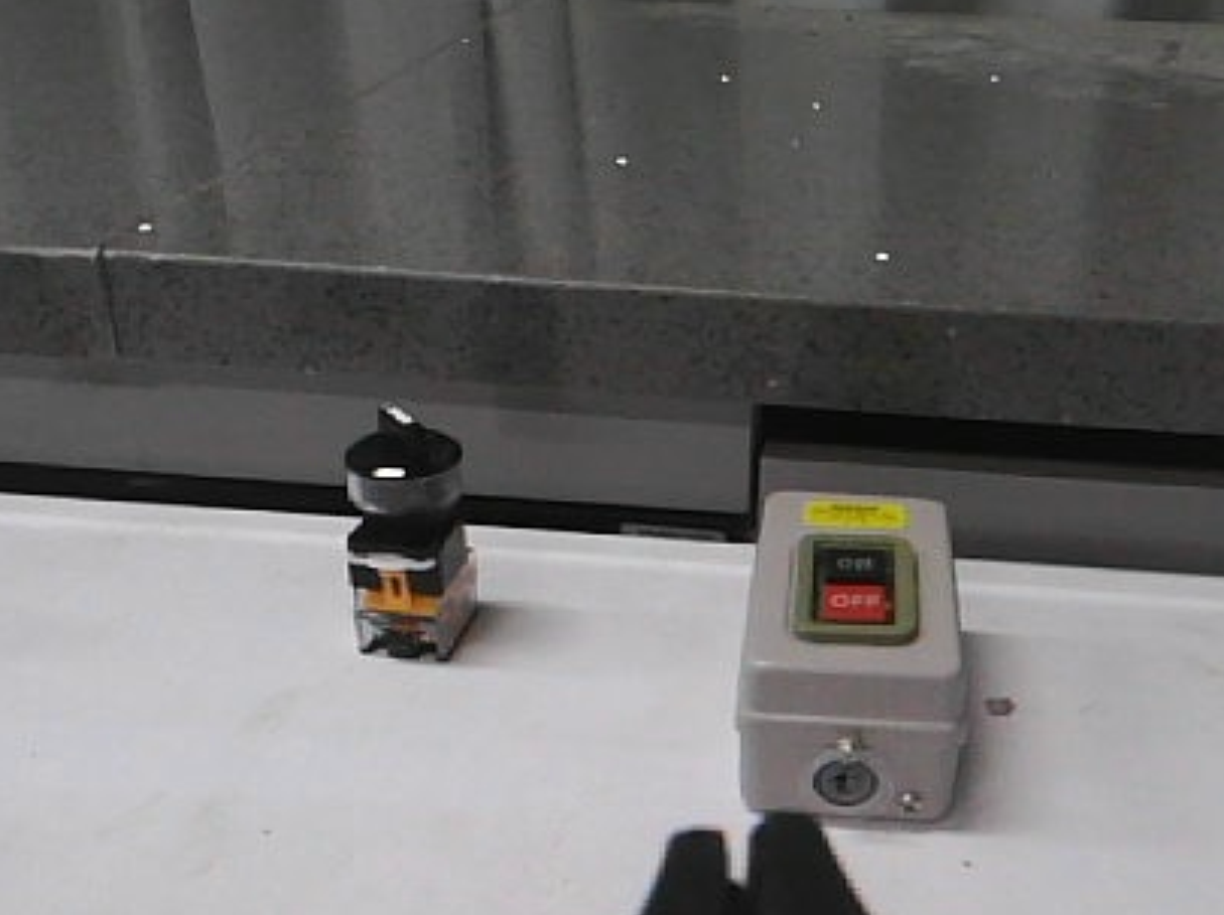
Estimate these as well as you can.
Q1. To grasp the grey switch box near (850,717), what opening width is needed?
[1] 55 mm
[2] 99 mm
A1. 1

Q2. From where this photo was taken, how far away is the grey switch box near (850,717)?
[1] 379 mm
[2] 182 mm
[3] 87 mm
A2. 1

